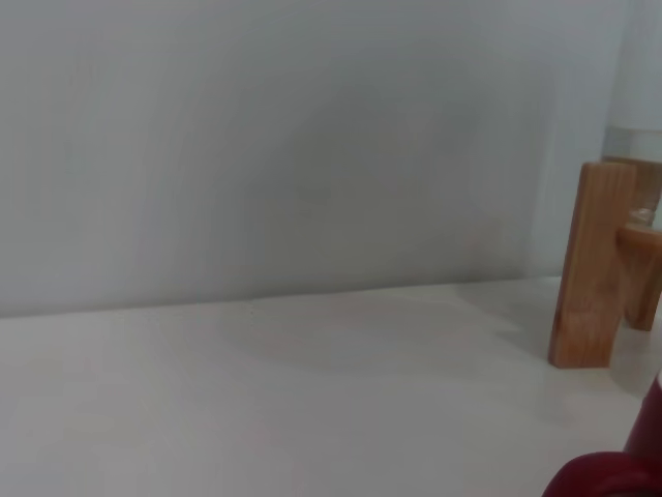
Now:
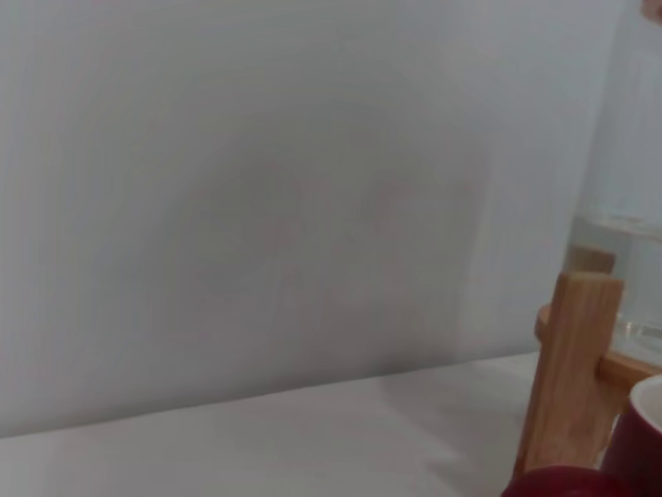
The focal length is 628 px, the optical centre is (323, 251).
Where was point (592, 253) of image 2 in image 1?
[617, 152]
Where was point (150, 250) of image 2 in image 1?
[273, 171]
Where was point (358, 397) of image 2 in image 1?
[437, 293]
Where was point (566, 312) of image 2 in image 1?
[588, 191]
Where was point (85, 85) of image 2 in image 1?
[227, 48]
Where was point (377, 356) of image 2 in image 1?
[454, 267]
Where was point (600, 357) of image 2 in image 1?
[619, 229]
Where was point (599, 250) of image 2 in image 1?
[622, 149]
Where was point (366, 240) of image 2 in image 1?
[441, 167]
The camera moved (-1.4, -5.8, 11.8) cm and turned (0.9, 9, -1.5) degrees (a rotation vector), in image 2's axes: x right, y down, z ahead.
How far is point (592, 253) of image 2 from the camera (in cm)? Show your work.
In image 1: (617, 152)
Lens distortion: small
Without the rotation = (617, 152) rotated by (-0.9, -9, 1.5) degrees = (506, 174)
Parallax in x = 506 − 592 = -86 px
Pixels from centre = 506 − 323 = 183 px
Depth = (focal length × move right − pixels from centre × move ahead) / parallax = (628 × (-1.4) − 183 × 11.8) / (-86) = (-879.2 − 2159.4) / (-86) = -3038.6 / (-86) = 35.3 cm
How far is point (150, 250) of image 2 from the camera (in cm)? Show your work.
In image 1: (273, 171)
Lens distortion: small
Without the rotation = (273, 171) rotated by (-0.9, -9, 1.5) degrees = (174, 177)
Parallax in y = 177 − 250 = -73 px
Pixels from centre = 177 − 251 = -74 px
Depth = (focal length × move down − pixels from centre × move ahead) / parallax = (628 × (-5.8) − (-74) × 11.8) / (-73) = (-3642.4 − (-873.2)) / (-73) = -2769.2 / (-73) = 37.9 cm
